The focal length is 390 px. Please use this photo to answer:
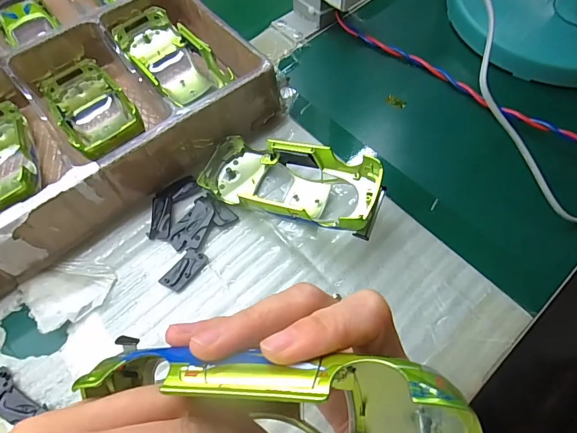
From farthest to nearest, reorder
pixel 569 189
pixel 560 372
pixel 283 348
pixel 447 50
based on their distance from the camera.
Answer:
1. pixel 560 372
2. pixel 447 50
3. pixel 569 189
4. pixel 283 348

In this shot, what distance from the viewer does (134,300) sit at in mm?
267

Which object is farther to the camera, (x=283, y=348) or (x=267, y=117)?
(x=267, y=117)

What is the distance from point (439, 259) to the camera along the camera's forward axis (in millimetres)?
273

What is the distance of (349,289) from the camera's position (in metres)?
0.264

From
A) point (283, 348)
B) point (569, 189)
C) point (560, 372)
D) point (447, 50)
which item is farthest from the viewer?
point (560, 372)

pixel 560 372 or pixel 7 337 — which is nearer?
pixel 7 337

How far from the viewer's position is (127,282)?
273 millimetres

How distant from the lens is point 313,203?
0.954 ft

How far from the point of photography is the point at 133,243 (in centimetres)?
28.7

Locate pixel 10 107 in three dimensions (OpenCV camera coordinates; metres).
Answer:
(-0.235, -0.092, 0.328)

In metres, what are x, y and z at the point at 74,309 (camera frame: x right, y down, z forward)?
(-0.144, 0.062, 0.260)

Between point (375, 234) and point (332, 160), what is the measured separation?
0.062 metres

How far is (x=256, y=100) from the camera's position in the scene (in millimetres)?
307

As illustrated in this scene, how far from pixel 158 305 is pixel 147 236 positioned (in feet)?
0.177

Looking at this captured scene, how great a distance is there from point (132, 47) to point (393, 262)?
0.298 metres

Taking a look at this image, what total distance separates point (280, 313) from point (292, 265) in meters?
0.137

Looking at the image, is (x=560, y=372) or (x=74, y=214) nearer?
(x=74, y=214)

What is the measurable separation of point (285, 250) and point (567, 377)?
0.970 metres

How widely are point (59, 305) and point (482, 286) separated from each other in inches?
11.29

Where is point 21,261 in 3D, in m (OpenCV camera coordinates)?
(-0.179, 0.030, 0.260)

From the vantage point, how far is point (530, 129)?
0.325 m

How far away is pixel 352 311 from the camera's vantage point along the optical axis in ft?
0.424
